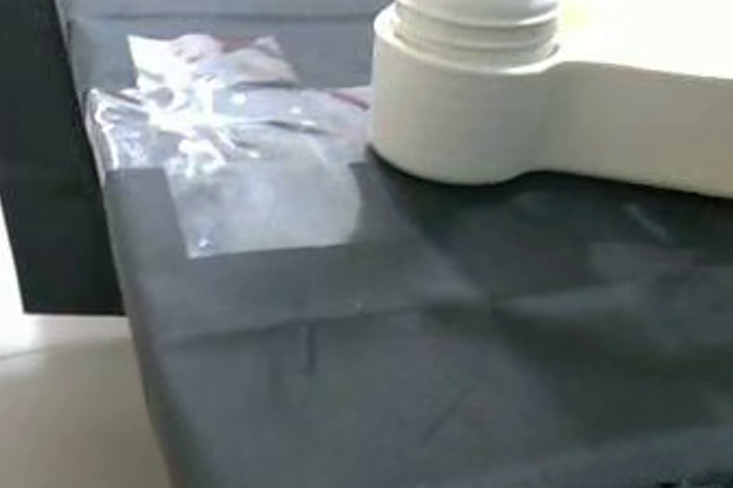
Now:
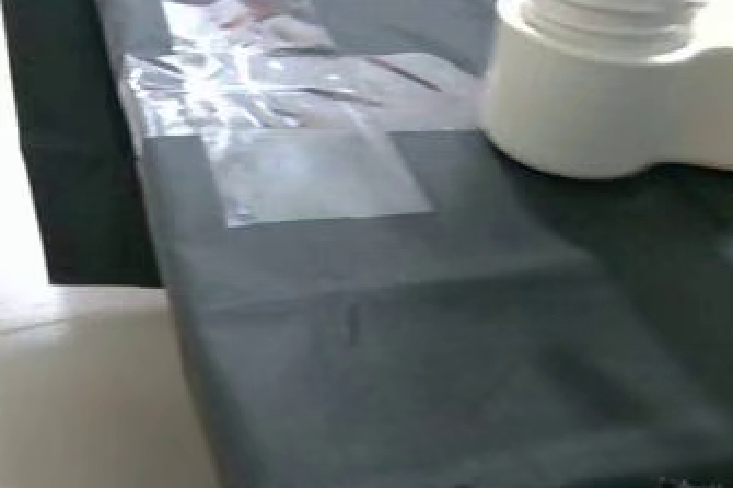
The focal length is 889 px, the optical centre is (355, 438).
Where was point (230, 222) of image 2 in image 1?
[192, 252]
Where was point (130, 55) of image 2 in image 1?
[96, 90]
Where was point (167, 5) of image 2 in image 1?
[133, 40]
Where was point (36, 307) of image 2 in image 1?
[9, 337]
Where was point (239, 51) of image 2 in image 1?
[203, 85]
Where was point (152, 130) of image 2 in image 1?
[115, 163]
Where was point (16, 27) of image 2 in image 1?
out of view
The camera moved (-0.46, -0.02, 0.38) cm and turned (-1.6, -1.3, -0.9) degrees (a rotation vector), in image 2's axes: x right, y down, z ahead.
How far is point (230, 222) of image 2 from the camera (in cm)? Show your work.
Same point in image 1: (192, 252)
Lens distortion: small
Without the rotation = (192, 252) rotated by (1.6, 1.3, 0.9) degrees = (215, 224)
Parallax in x = 215 - 230 = -15 px
Pixels from centre = 215 - 355 = -140 px
Depth = (focal length × move right - pixels from centre × move ahead) / parallax = (889 × (-0.46) - (-140) × 0.38) / (-15) = (-408.94 - (-53.2)) / (-15) = -355.74 / (-15) = 23.7 cm
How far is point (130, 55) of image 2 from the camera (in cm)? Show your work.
Same point in image 1: (96, 90)
Lens distortion: small
Without the rotation = (96, 90) rotated by (1.6, 1.3, 0.9) degrees = (121, 59)
Parallax in x = 121 - 130 = -9 px, too small to triangulate
Estimated depth ≈ 29.7 cm
